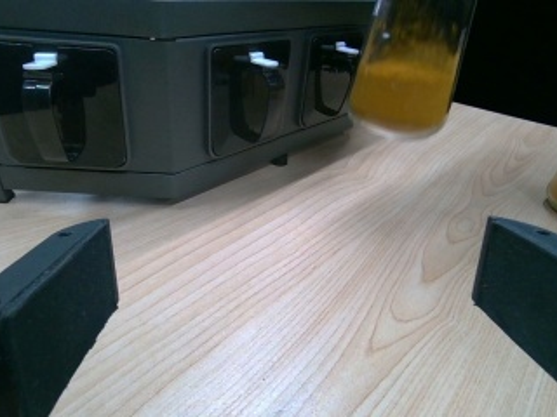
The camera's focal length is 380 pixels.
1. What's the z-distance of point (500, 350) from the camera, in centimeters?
20.9
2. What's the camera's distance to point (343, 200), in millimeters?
334
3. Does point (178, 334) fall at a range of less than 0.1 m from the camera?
no
